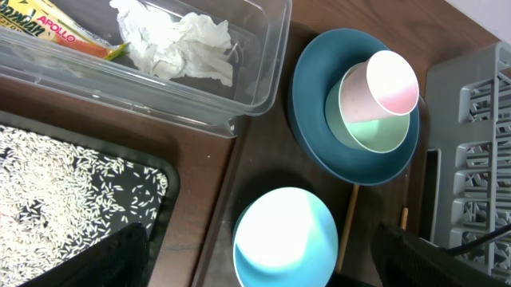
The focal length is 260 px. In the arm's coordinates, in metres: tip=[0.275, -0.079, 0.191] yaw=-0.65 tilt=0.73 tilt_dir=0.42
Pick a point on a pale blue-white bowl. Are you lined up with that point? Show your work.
Pale blue-white bowl: at (286, 240)
Where the gripper would land, going straight down: (182, 203)
Gap right in the picture ≈ 0.121 m
Gap up in the picture ≈ -0.044 m
Picture right, in the arm's axes = (cos(yaw), sin(yaw)) = (cos(-0.65), sin(-0.65)) = (0.796, -0.605)
Picture up, in the arm's axes = (-sin(yaw), cos(yaw)) = (0.605, 0.796)
Move = gap right * picture right + gap up * picture up = 0.121 * (0.796, -0.605) + (-0.044) * (0.605, 0.796) = (0.070, -0.108) m
Target = tip + move = (0.275, -0.079) + (0.070, -0.108) = (0.345, -0.187) m
Length of the move = sqrt(0.070^2 + (-0.108)^2) = 0.129 m
Lined up (within 0.02 m)? 0.129 >= 0.02, so no
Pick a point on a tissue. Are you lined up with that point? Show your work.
Tissue: at (174, 49)
Where the gripper would land, going straight down: (182, 203)
Gap right in the picture ≈ -0.022 m
Gap up in the picture ≈ 0.156 m
Picture right, in the arm's axes = (cos(yaw), sin(yaw)) = (cos(-0.65), sin(-0.65)) = (0.796, -0.605)
Picture up, in the arm's axes = (-sin(yaw), cos(yaw)) = (0.605, 0.796)
Move = gap right * picture right + gap up * picture up = -0.022 * (0.796, -0.605) + 0.156 * (0.605, 0.796) = (0.077, 0.137) m
Target = tip + move = (0.275, -0.079) + (0.077, 0.137) = (0.352, 0.058) m
Length of the move = sqrt(0.077^2 + 0.137^2) = 0.157 m
Lined up (within 0.02 m)? 0.157 >= 0.02, so no
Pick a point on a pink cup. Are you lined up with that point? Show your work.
Pink cup: at (380, 86)
Where the gripper would land, going straight down: (182, 203)
Gap right in the picture ≈ 0.207 m
Gap up in the picture ≈ 0.137 m
Picture right, in the arm's axes = (cos(yaw), sin(yaw)) = (cos(-0.65), sin(-0.65)) = (0.796, -0.605)
Picture up, in the arm's axes = (-sin(yaw), cos(yaw)) = (0.605, 0.796)
Move = gap right * picture right + gap up * picture up = 0.207 * (0.796, -0.605) + 0.137 * (0.605, 0.796) = (0.248, -0.016) m
Target = tip + move = (0.275, -0.079) + (0.248, -0.016) = (0.523, -0.095) m
Length of the move = sqrt(0.248^2 + (-0.016)^2) = 0.249 m
Lined up (within 0.02 m)? 0.249 >= 0.02, so no
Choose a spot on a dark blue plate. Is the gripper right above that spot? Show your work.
Dark blue plate: at (343, 47)
Where the gripper would land, going straight down: (182, 203)
Gap right in the picture ≈ 0.197 m
Gap up in the picture ≈ 0.209 m
Picture right, in the arm's axes = (cos(yaw), sin(yaw)) = (cos(-0.65), sin(-0.65)) = (0.796, -0.605)
Picture up, in the arm's axes = (-sin(yaw), cos(yaw)) = (0.605, 0.796)
Move = gap right * picture right + gap up * picture up = 0.197 * (0.796, -0.605) + 0.209 * (0.605, 0.796) = (0.283, 0.047) m
Target = tip + move = (0.275, -0.079) + (0.283, 0.047) = (0.558, -0.032) m
Length of the move = sqrt(0.283^2 + 0.047^2) = 0.287 m
Lined up (within 0.02 m)? 0.287 >= 0.02, so no
